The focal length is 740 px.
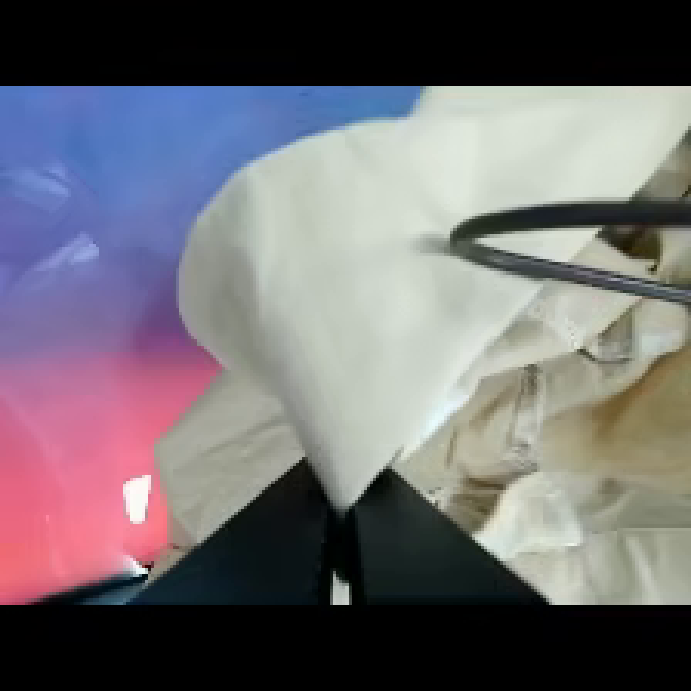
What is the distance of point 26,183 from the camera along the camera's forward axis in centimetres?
23.5

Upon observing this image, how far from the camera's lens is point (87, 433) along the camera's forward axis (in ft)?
0.90

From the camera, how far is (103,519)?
0.951 ft

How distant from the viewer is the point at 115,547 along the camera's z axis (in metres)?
0.30

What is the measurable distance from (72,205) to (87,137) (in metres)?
0.02

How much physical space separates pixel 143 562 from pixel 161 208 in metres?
0.14

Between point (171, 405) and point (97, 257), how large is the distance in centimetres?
6.4

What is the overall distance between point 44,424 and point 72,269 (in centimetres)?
5.8

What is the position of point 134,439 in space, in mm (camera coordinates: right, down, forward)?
(-72, 31, 284)

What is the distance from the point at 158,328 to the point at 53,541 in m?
0.09

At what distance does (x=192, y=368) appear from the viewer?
0.28m

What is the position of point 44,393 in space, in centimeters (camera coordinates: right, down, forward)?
(-9.9, 1.3, 26.4)

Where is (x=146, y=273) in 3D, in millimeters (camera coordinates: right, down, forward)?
(-62, -30, 263)

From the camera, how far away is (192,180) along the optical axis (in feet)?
0.84

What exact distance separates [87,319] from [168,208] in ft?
0.16

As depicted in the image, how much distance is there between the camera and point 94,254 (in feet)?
0.83

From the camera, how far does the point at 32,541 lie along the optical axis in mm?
281

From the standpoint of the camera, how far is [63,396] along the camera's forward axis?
0.27m
